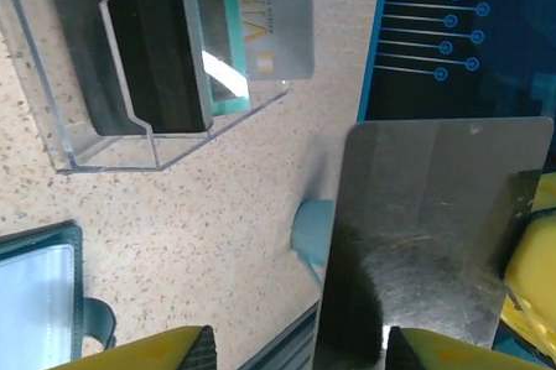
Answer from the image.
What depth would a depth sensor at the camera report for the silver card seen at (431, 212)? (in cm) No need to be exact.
~9cm.
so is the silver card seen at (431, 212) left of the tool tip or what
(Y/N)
N.
